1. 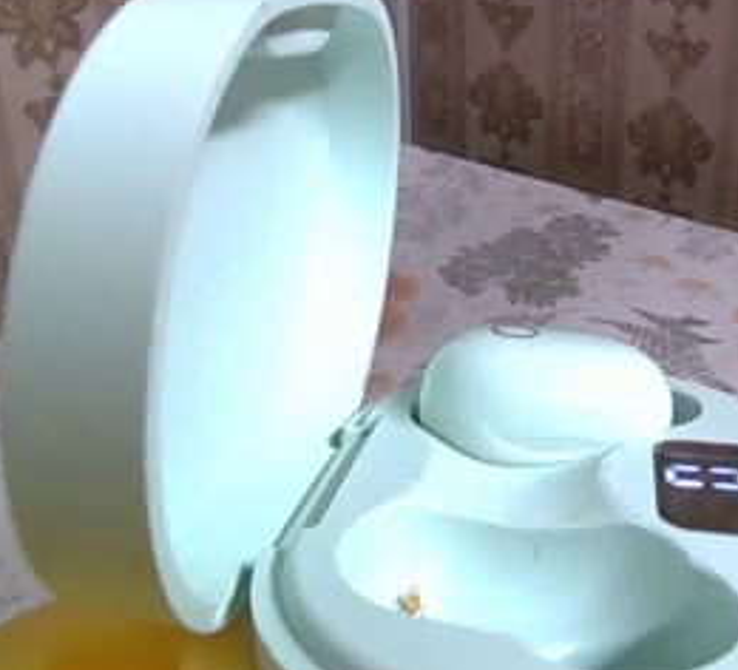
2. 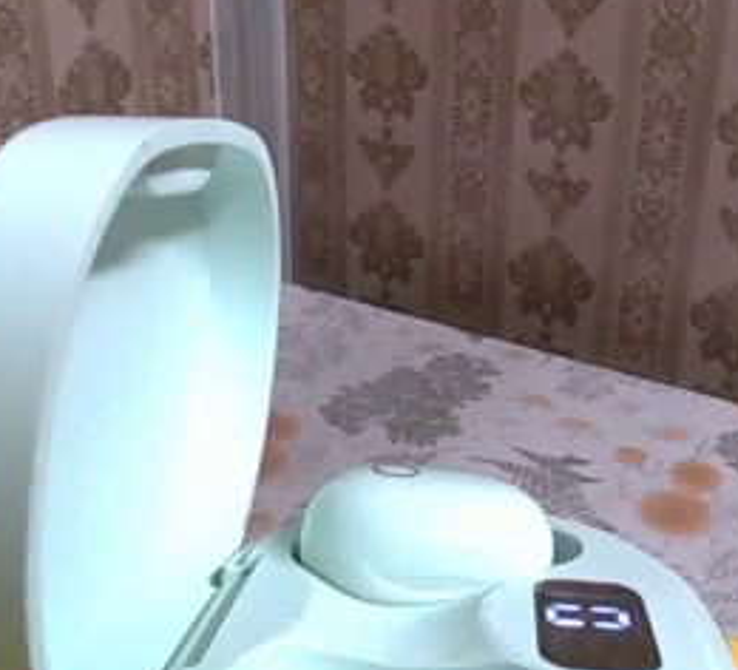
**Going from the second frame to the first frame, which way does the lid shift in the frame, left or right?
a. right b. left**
a

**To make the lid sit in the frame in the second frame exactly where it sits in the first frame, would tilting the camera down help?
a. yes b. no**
a

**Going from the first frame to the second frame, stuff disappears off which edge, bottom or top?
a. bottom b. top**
a

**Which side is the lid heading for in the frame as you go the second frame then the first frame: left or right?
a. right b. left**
a

